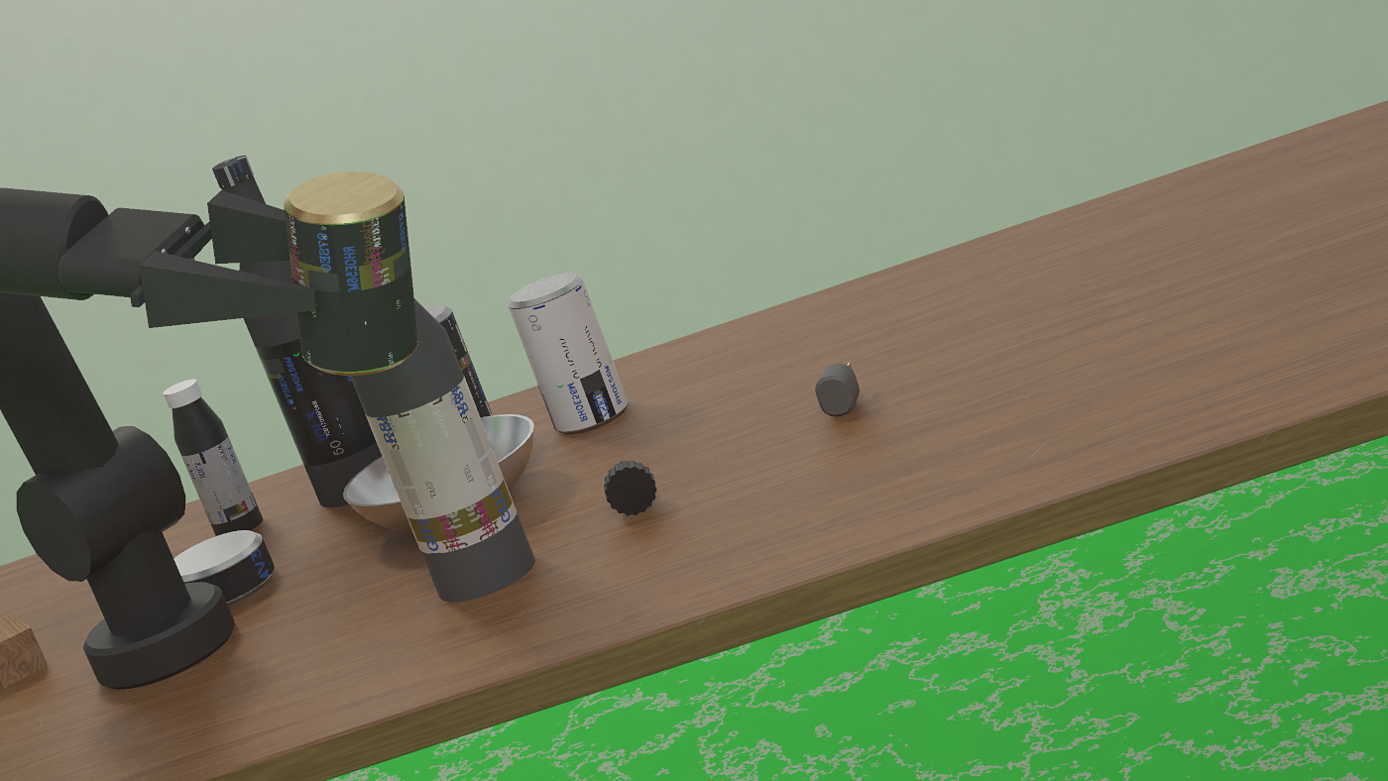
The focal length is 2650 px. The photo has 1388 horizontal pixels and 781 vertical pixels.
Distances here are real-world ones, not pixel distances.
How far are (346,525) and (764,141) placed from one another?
2.131m

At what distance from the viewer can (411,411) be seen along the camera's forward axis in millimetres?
1871

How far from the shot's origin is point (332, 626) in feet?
6.439

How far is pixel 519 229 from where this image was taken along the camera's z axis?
4325mm

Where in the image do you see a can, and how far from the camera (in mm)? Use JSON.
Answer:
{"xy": [568, 353], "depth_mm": 2172}

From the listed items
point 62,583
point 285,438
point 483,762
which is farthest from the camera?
point 285,438

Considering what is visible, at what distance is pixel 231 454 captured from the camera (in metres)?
2.247

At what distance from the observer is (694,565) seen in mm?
1831

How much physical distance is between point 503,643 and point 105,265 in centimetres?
38.1

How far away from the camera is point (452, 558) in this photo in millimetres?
1907

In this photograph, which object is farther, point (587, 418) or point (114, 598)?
point (587, 418)

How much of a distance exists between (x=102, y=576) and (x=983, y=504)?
2.211 ft

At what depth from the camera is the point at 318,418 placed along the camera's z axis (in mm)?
2207

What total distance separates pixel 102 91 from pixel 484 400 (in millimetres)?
2294

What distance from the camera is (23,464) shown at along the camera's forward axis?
461.5 cm

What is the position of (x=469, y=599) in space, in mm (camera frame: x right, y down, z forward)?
(-163, 151, 1917)

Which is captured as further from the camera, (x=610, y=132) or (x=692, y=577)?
(x=610, y=132)

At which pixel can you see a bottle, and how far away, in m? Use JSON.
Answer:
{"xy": [445, 469], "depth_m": 1.885}

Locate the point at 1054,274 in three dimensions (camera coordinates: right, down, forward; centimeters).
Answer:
(29.5, -9.6, 216.9)
